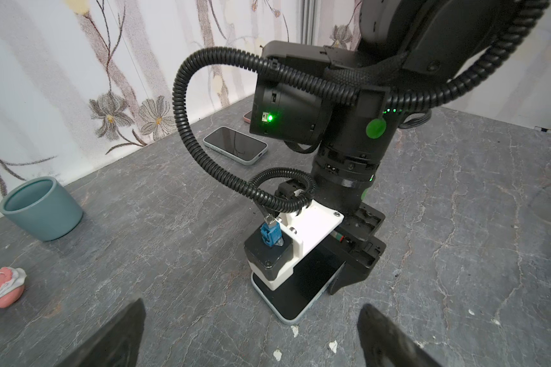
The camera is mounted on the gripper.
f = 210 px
With focus locked on the phone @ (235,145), does the teal cup sit in front of the focus or behind the focus? Format: JSON

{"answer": "in front of the focus"}

To slide the teal cup away from the phone, which way do I push it, right or left, from the camera's view? Format: JSON

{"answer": "left"}

Going straight to the teal cup from the phone, does the wrist move toward the image's right or left side? Format: JSON

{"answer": "left"}

If a photographer sorted just the teal cup and the phone into near and far layers, would the phone go in the foreground or the background? Format: JSON

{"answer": "the background"}

